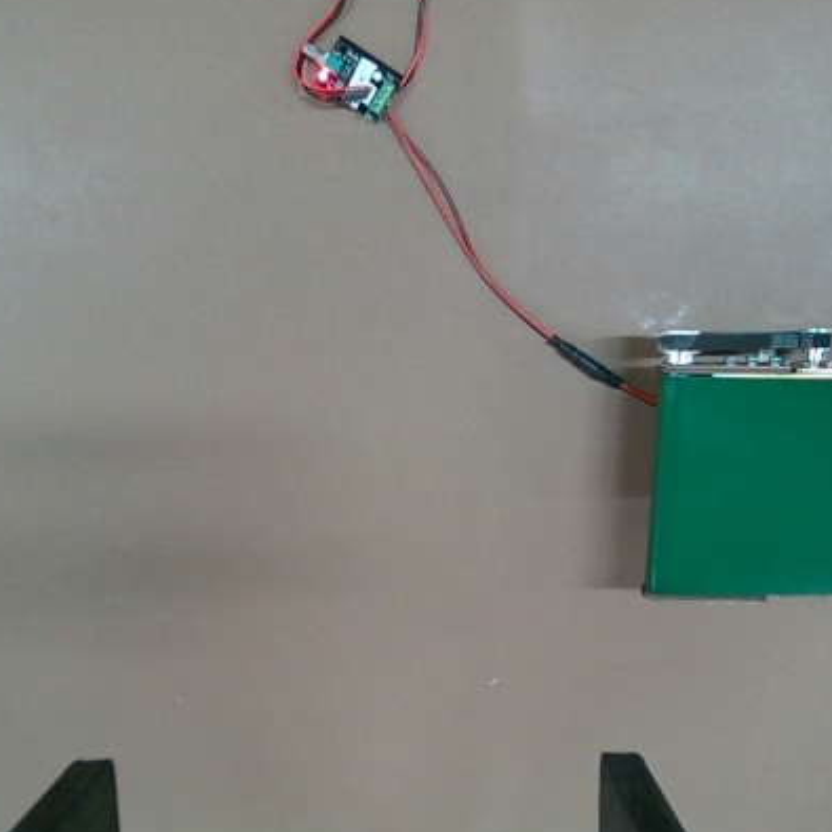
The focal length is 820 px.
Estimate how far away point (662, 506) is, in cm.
53.7
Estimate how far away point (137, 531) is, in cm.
61.7
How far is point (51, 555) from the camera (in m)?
0.62
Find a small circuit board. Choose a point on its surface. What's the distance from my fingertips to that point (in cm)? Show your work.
Where the fingertips would meet: at (364, 775), depth ≈ 16.4 cm
Small circuit board: at (373, 83), depth ≈ 53.3 cm
Ahead = object depth - fingertip depth = 53.3 - 16.4 = 36.9 cm
Right of the fingertips ≈ -1.7 cm
Down from the fingertips ≈ -31.4 cm
Straight-line distance = √(ahead² + right² + down²) = √(36.9² + (-1.7)² + (-31.4)²) = 48.5 cm
